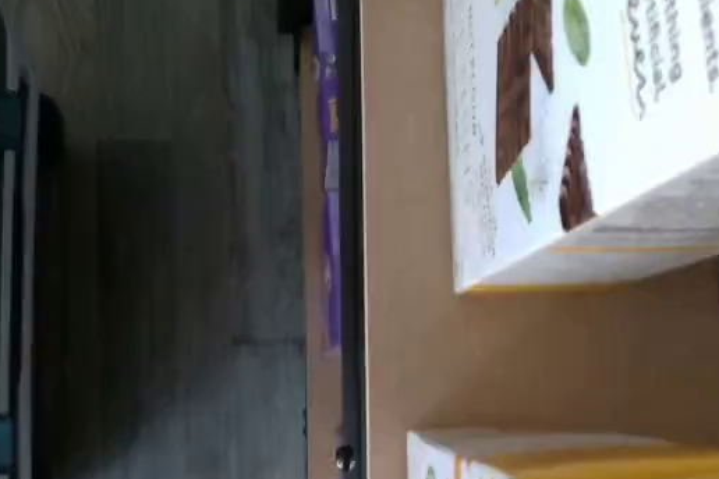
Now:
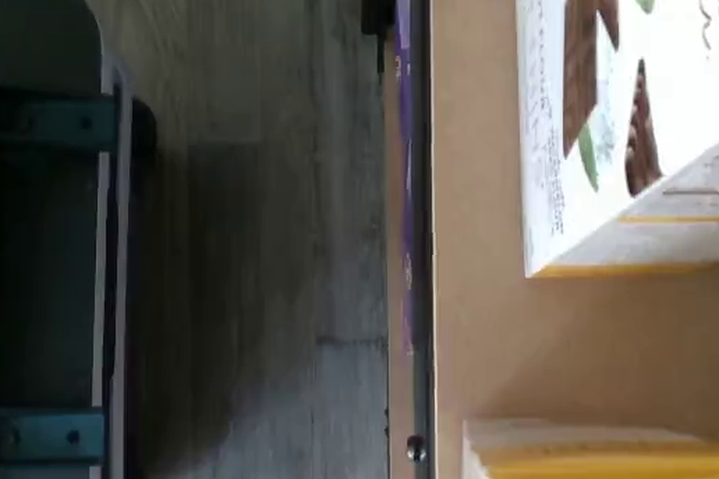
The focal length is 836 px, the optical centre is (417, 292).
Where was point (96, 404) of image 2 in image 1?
[2, 411]
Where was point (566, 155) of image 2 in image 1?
[498, 182]
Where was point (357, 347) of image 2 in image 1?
[274, 347]
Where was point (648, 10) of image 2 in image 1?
[583, 62]
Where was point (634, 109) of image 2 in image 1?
[568, 152]
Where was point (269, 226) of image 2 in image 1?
[182, 225]
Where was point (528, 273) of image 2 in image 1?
[458, 288]
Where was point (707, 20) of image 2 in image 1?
[641, 81]
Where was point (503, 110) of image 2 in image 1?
[433, 130]
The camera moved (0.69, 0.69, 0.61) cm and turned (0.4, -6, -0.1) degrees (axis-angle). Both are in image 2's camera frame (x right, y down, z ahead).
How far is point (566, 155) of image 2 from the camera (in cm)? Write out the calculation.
Same point in image 1: (498, 182)
Lens distortion: small
With the camera's turn undone = (498, 182) rotated by (-0.4, 6, 0.1) degrees = (588, 186)
Parallax in y = 186 − 155 = 31 px
Pixels from centre = 186 − 292 = -106 px
Depth = (focal length × move down − pixels from centre × move ahead) / parallax = (836 × 0.69 − (-106) × 0.61) / 31 = (576.84 − (-64.66)) / 31 = 641.5 / 31 = 20.7 cm
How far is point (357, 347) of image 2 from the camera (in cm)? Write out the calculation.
Same point in image 1: (274, 347)
Lens distortion: small
With the camera's turn undone = (274, 347) rotated by (-0.4, 6, 0.1) degrees = (363, 352)
Parallax in x = 363 − 357 = 6 px, too small to triangulate
Estimated depth ≈ 99.0 cm
